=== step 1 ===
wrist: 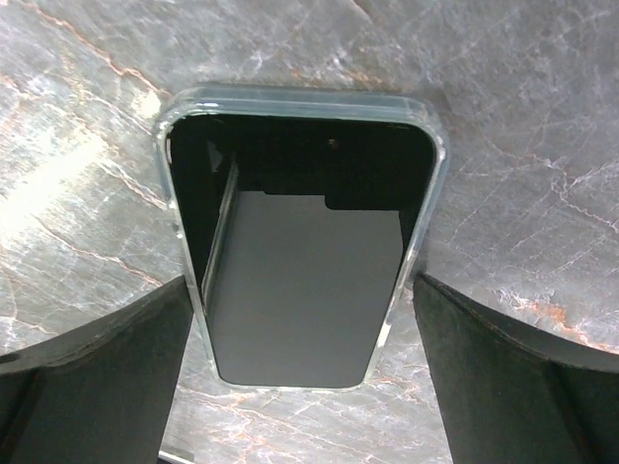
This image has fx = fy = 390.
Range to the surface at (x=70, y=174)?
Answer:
The surface at (x=70, y=174) has a depth from the camera of 5 inches.
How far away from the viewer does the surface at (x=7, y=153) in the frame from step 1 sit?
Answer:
The scene depth at the surface at (x=7, y=153) in the frame from step 1 is 4 inches.
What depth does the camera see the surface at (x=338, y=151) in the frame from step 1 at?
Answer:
As far as I can tell, the surface at (x=338, y=151) in the frame from step 1 is 4 inches from the camera.
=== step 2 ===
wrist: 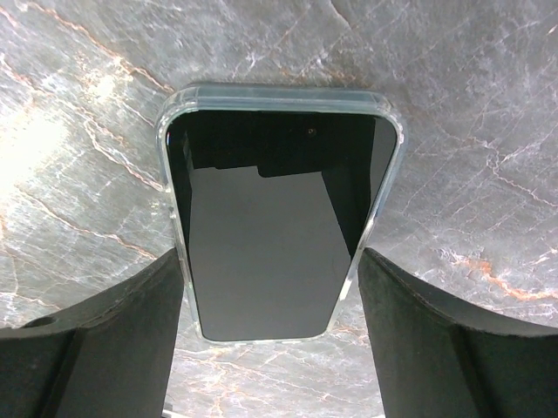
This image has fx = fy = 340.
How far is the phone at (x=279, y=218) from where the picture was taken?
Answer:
The distance between the camera and the phone at (x=279, y=218) comes out to 5 inches.
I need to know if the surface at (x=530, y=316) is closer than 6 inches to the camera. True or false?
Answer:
False.
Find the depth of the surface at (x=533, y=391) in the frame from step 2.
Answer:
The surface at (x=533, y=391) in the frame from step 2 sits 2 inches from the camera.
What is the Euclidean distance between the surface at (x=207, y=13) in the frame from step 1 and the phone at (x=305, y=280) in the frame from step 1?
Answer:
The distance from the surface at (x=207, y=13) in the frame from step 1 to the phone at (x=305, y=280) in the frame from step 1 is 4 inches.
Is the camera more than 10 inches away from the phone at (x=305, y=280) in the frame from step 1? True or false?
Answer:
False.
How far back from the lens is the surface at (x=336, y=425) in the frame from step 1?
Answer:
From the lens, the surface at (x=336, y=425) in the frame from step 1 is about 10 inches away.
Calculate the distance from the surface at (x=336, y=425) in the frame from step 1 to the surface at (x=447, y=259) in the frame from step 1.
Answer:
Measured in 3D, the distance from the surface at (x=336, y=425) in the frame from step 1 to the surface at (x=447, y=259) in the frame from step 1 is 6 inches.
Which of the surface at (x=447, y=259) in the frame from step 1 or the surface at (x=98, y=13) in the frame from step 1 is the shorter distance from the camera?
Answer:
Depth-wise, of the surface at (x=447, y=259) in the frame from step 1 and the surface at (x=98, y=13) in the frame from step 1, the nearer is the surface at (x=98, y=13) in the frame from step 1.
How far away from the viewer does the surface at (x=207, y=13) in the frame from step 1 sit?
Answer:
Relative to the camera, the surface at (x=207, y=13) in the frame from step 1 sits at a depth of 3 inches.
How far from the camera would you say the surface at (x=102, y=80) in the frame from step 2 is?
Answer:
The range from the camera to the surface at (x=102, y=80) in the frame from step 2 is 4 inches.
